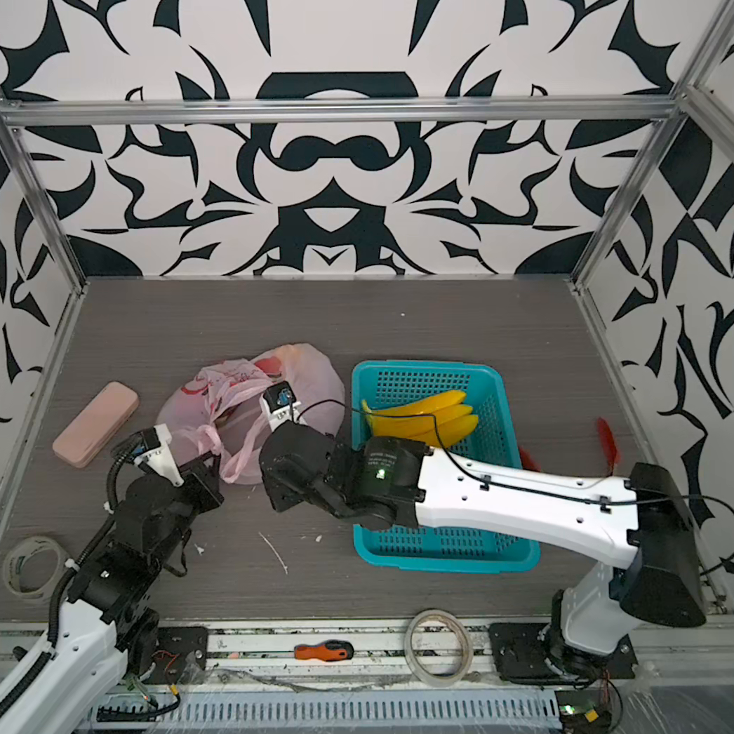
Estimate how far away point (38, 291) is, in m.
1.11
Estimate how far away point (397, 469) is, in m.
0.51
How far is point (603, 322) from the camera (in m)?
1.23
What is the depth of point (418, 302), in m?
1.24
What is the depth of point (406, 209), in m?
1.15
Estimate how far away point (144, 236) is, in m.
1.20
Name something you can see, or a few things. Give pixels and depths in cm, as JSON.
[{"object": "tape roll left side", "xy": [22, 547], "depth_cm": 81.4}, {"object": "pink case", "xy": [82, 439], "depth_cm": 94.4}]
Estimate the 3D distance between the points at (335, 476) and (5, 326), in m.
0.78
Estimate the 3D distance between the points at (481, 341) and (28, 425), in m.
0.94
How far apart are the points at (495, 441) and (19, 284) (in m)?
0.95
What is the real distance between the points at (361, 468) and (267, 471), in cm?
9.8
